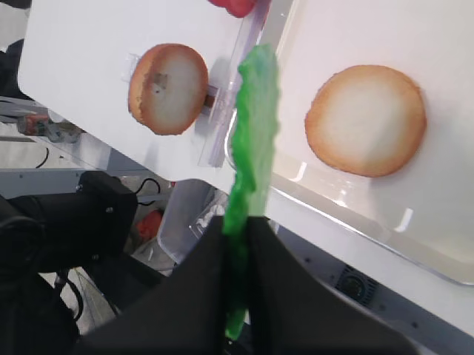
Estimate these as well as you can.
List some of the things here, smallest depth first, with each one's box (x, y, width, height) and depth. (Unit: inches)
1. white tray: [273, 0, 201, 285], 11.8 in
2. round bread slice: [305, 65, 122, 112], 12.0 in
3. round bread slice: [128, 44, 80, 91], 14.0 in
4. red object: [17, 114, 32, 22], 47.1 in

